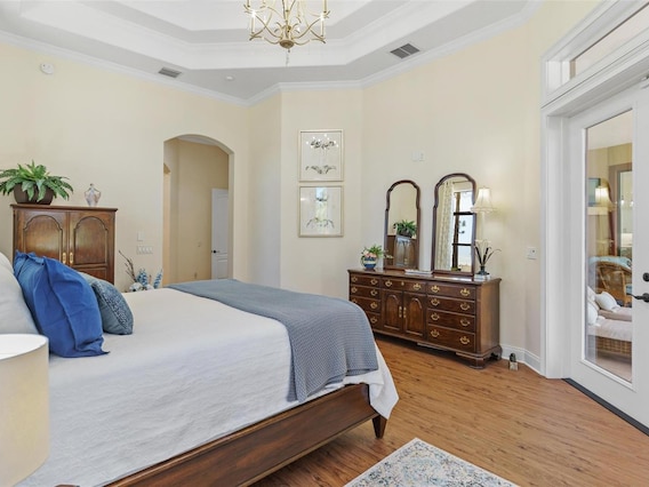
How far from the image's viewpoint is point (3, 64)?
3.90 meters

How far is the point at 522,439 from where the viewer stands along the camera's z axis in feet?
7.47

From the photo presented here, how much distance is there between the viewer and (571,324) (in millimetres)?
3151

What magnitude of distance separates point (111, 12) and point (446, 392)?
5.01 meters

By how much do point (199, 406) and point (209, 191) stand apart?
6.42 metres

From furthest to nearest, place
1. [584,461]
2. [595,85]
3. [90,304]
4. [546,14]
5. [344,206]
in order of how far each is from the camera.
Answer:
[344,206] > [546,14] > [595,85] > [584,461] > [90,304]

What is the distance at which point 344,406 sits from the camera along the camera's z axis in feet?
6.78

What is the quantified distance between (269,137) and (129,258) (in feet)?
8.17

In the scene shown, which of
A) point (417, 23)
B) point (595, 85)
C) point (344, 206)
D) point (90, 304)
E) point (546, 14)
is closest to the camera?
point (90, 304)

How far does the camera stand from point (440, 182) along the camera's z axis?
4241 mm

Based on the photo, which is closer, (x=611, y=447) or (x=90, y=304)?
(x=90, y=304)

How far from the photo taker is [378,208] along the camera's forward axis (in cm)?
490

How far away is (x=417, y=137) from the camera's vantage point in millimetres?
4513

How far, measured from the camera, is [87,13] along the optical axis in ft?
13.0

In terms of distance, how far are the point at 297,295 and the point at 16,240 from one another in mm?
2852

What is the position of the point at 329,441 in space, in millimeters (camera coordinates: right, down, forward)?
(30, 1125, 2117)

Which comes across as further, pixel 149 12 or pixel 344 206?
pixel 344 206

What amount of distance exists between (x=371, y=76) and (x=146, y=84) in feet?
9.61

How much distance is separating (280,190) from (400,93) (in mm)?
2011

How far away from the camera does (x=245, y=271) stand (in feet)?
19.0

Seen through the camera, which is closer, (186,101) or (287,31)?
(287,31)

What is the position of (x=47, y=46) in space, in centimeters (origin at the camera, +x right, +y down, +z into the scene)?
(-304, -217, 413)

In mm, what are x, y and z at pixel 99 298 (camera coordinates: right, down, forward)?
(-1008, 249, 1686)
